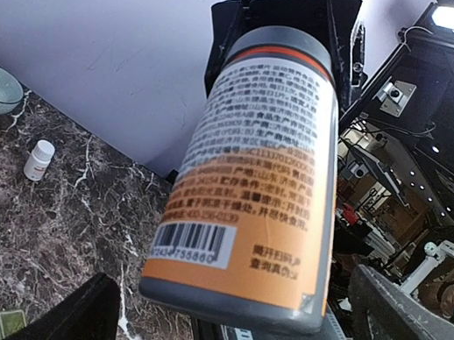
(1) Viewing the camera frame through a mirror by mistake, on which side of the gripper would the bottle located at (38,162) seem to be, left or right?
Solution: right
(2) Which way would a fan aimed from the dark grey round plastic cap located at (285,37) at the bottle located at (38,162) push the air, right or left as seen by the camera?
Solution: left
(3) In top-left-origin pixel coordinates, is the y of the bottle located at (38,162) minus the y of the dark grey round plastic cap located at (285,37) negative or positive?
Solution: positive
